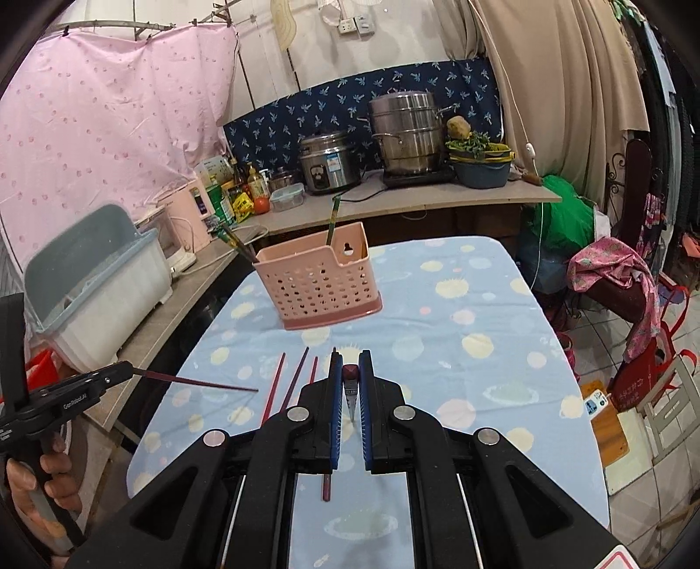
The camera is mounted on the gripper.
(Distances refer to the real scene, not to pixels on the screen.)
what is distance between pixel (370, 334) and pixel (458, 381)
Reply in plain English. About 16.1 cm apart.
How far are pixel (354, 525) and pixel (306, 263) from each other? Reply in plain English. Approximately 36.1 cm.
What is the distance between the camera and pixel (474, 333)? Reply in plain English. Maybe 37.3 cm.
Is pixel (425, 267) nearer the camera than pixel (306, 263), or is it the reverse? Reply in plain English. That's pixel (306, 263).
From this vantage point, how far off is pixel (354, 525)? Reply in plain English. About 20.3 cm.
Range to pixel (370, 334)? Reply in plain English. I'd say 42.7 cm.
